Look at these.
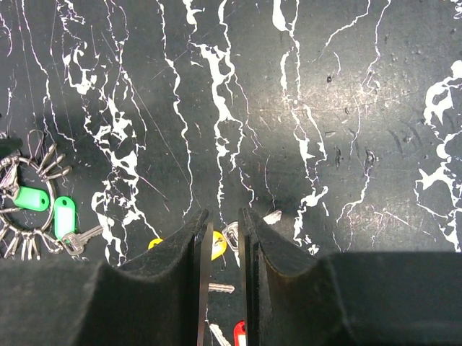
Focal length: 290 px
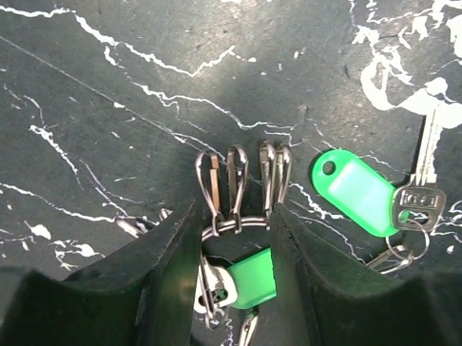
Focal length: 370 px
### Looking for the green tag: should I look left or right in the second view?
right

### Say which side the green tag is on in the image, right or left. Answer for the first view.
left

